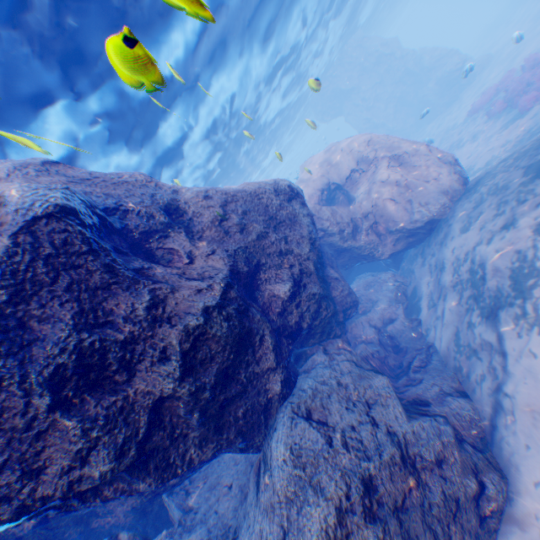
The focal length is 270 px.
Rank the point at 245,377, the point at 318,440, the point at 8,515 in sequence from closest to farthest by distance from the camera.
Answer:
1. the point at 8,515
2. the point at 318,440
3. the point at 245,377

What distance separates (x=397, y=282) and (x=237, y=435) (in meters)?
8.61

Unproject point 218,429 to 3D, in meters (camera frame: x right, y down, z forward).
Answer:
(-0.82, 2.54, 4.29)

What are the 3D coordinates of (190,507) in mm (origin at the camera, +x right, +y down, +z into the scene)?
(-1557, 4639, 5273)

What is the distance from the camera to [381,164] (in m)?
10.8

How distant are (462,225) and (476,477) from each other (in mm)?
6189

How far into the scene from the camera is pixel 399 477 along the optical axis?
4156 millimetres

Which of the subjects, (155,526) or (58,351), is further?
(155,526)

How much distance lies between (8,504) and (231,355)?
2857 mm

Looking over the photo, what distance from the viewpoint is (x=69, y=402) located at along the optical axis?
10.4ft

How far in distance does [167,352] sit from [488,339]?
623cm

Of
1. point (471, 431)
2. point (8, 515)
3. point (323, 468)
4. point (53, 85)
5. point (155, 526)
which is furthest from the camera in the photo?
point (53, 85)

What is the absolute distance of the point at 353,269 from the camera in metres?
13.7

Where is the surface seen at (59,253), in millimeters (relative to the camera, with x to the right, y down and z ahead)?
(-2784, -218, 3570)

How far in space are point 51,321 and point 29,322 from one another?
0.68 ft

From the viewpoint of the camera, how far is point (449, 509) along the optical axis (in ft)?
13.6

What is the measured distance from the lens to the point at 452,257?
305 inches

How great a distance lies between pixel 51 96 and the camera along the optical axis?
7.15 meters

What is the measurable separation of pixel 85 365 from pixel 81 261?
1.38 metres

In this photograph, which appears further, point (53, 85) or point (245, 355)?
point (53, 85)

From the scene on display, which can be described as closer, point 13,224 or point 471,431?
point 13,224

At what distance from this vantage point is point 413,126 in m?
31.4

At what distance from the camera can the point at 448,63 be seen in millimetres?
24859
